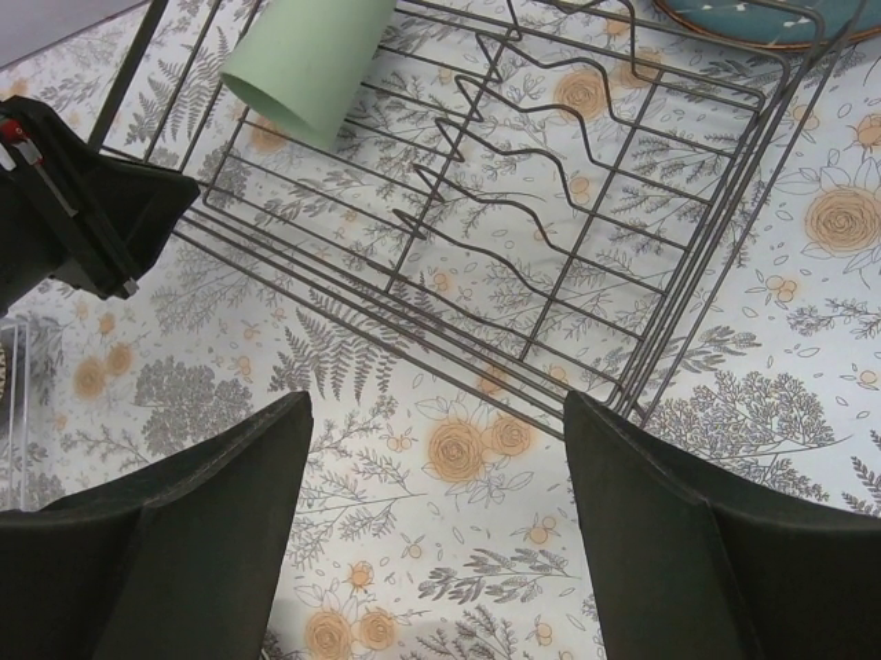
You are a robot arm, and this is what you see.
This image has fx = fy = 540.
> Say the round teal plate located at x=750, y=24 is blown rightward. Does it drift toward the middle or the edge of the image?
The edge
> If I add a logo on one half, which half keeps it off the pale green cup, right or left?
Right
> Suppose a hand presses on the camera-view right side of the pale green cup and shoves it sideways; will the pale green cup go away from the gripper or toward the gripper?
Away from the gripper
